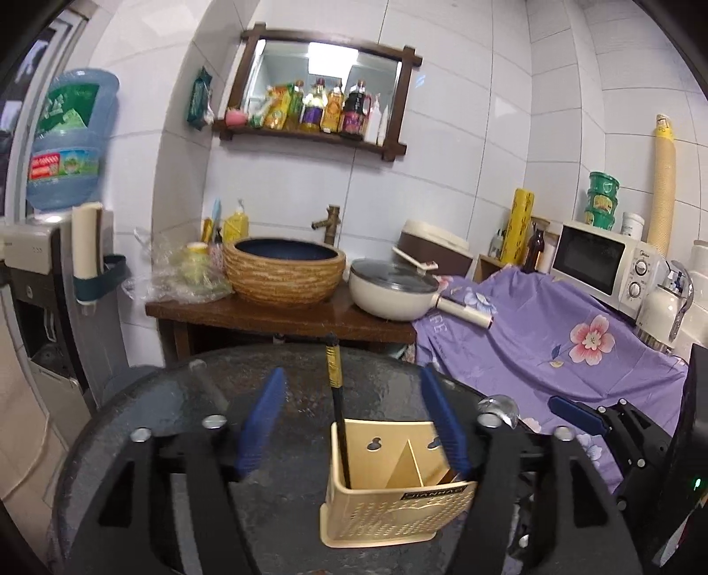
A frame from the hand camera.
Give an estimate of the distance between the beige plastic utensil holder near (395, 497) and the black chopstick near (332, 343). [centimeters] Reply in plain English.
The real-world distance between the beige plastic utensil holder near (395, 497) and the black chopstick near (332, 343) is approximately 12cm.
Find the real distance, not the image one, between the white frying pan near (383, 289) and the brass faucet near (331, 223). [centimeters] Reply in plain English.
Taking depth into account, the white frying pan near (383, 289) and the brass faucet near (331, 223) are 39cm apart.
